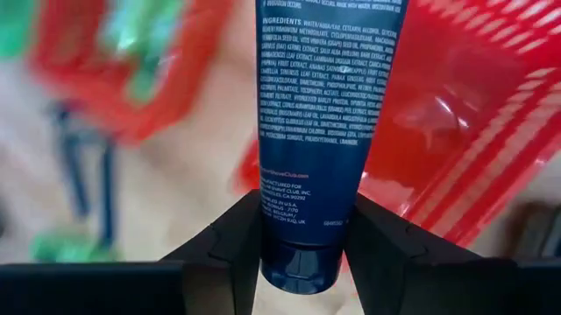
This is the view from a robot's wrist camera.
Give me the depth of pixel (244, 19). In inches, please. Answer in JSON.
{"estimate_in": 8.1}
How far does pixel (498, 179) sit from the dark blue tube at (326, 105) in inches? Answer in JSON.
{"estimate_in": 4.6}
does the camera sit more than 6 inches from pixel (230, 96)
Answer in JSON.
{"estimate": true}
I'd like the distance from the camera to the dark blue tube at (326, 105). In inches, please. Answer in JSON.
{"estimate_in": 2.6}
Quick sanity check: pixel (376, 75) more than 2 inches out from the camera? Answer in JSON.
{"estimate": true}
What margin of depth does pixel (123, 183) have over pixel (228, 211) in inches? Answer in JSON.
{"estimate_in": 7.3}
